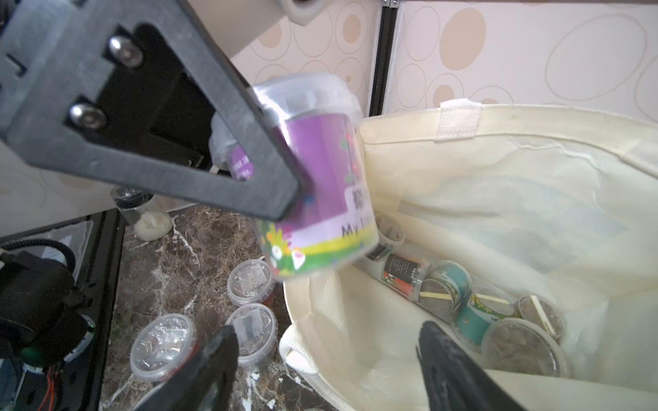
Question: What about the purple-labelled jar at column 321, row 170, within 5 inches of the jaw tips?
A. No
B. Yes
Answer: B

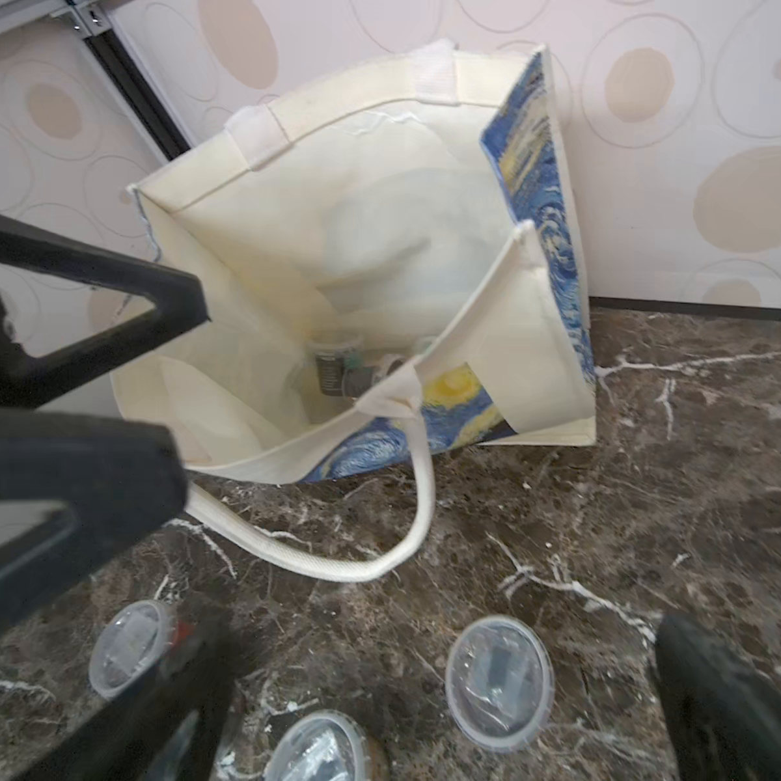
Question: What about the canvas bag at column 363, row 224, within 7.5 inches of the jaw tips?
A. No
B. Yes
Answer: A

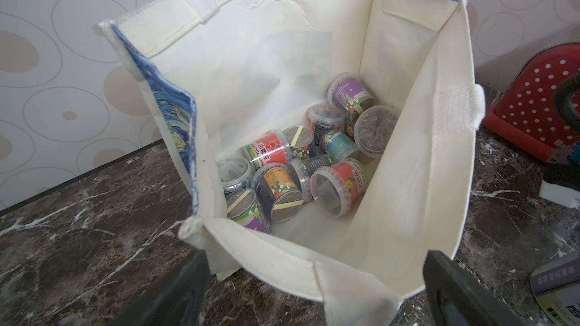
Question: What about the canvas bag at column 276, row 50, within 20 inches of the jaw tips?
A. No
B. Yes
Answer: B

